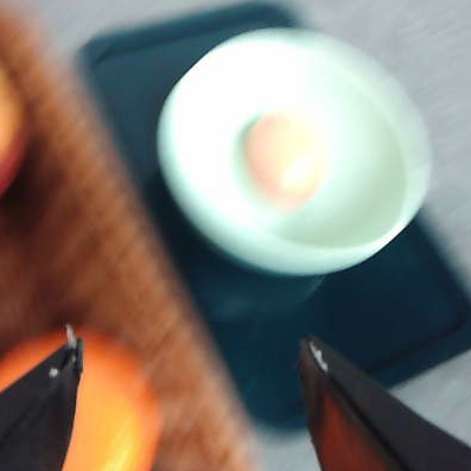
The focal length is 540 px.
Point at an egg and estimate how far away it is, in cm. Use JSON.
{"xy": [285, 148], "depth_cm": 33.9}
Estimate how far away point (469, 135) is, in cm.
38.6
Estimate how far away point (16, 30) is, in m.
0.27
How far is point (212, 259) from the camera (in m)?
0.31
